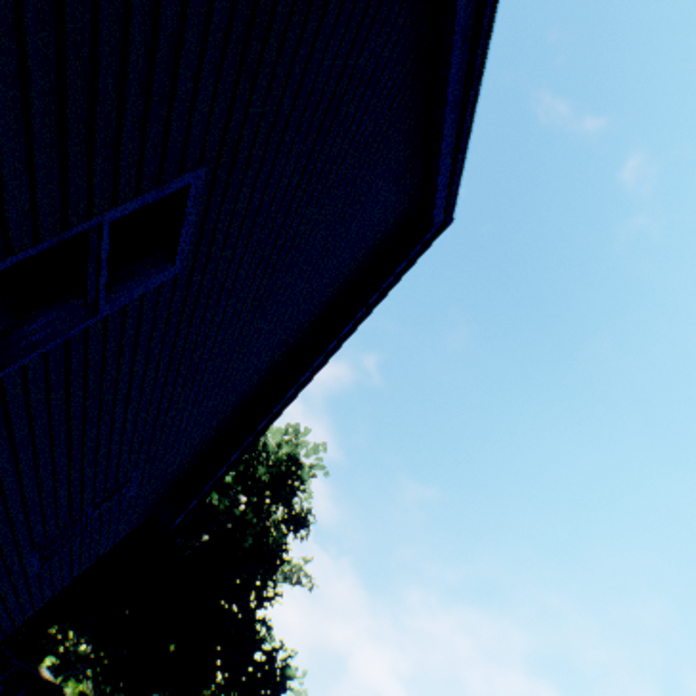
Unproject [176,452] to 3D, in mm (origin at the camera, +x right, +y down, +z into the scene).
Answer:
(-2501, 1500, 8563)

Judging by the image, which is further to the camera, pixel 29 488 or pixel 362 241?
pixel 362 241

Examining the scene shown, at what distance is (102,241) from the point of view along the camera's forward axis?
3.44 m

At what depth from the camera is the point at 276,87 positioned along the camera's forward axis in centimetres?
379

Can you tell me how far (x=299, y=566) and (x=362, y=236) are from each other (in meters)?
48.4

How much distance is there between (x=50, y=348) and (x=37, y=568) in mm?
4788

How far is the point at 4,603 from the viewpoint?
7.25 metres

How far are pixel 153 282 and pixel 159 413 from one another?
2.76 m

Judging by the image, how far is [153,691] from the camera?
39236 mm

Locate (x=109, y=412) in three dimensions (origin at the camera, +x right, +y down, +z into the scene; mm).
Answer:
(-2240, 598, 5454)

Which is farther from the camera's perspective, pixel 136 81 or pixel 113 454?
pixel 113 454

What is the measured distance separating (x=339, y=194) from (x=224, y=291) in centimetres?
156

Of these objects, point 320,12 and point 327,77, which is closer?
point 320,12

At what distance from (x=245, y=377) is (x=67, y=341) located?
15.3 ft

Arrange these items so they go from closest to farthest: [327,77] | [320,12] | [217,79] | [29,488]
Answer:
1. [217,79]
2. [320,12]
3. [327,77]
4. [29,488]

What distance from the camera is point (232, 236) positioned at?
4.84 metres

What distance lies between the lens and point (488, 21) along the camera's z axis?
14.6ft

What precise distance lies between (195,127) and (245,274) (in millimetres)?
2352

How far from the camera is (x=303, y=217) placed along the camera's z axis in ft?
19.0

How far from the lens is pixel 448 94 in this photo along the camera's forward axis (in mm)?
5204

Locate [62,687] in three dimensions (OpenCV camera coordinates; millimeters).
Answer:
(-30069, 35529, 60722)

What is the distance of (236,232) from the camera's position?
191 inches

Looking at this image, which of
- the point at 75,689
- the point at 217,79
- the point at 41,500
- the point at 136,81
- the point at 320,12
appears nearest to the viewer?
the point at 136,81
